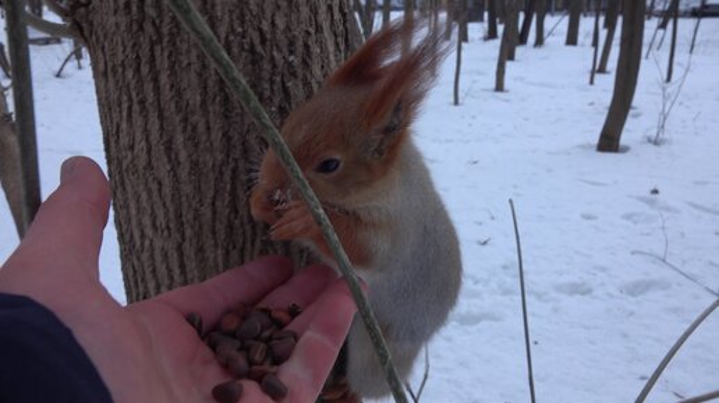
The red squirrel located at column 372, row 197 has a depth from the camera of 21.7 in.
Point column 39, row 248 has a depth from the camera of 16.9 in.
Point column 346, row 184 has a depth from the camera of 21.2 in.
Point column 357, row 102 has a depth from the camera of 20.6 in.
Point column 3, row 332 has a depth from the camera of 15.7 in.
